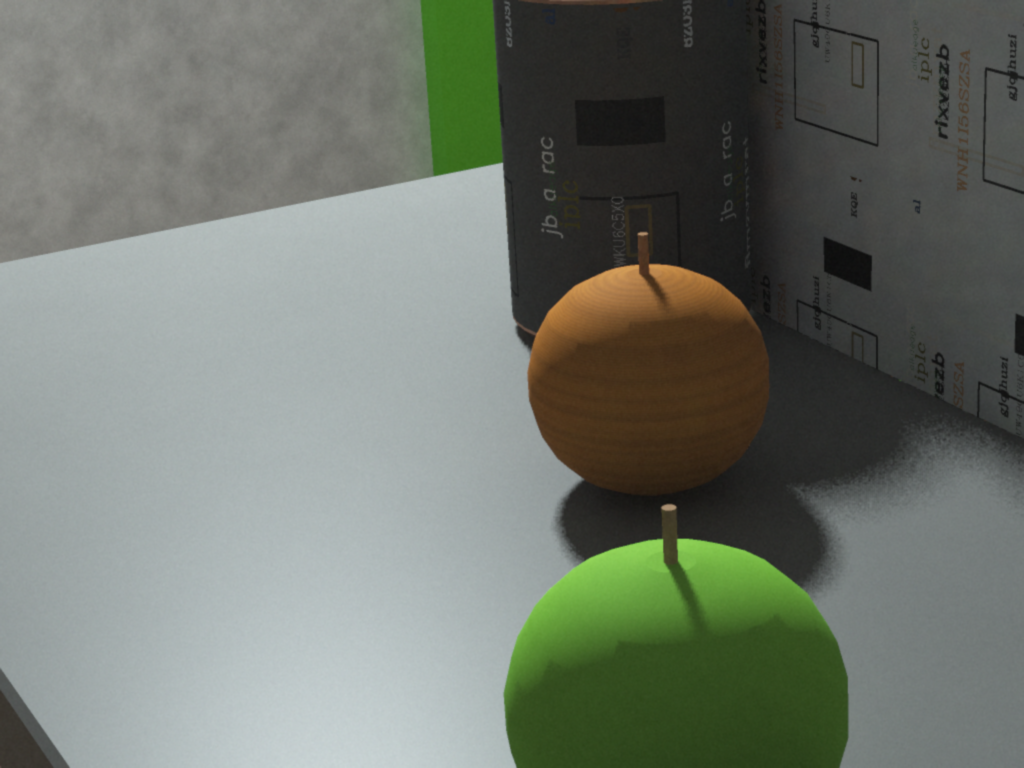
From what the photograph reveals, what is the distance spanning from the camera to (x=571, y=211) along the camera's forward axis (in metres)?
0.597

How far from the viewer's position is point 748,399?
1.632 feet

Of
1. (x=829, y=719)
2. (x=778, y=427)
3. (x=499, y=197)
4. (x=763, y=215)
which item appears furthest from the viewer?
(x=499, y=197)

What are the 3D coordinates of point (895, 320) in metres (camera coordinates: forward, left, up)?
(0.575, -0.106, 0.018)

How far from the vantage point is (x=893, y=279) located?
1.877 feet

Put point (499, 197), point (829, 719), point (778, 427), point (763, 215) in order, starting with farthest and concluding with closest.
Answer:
point (499, 197) → point (763, 215) → point (778, 427) → point (829, 719)

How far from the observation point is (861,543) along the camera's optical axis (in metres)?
0.485

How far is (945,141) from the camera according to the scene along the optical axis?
538mm

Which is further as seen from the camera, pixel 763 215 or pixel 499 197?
pixel 499 197

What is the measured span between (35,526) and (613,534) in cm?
14.7

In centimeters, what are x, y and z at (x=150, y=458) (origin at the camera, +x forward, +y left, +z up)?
(56.0, 9.8, -2.0)

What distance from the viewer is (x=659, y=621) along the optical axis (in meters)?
0.342

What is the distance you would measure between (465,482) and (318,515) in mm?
40

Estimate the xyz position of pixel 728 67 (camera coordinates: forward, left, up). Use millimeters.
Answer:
(593, -62, 91)

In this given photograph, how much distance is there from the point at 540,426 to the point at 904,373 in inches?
4.82

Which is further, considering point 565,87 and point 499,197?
point 499,197

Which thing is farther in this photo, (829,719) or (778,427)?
(778,427)

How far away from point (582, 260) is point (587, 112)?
4.4cm

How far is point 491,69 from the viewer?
3503mm

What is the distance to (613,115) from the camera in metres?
0.583

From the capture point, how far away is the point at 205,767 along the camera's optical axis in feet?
1.341

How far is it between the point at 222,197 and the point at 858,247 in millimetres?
2824

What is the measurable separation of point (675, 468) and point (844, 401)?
0.299 ft
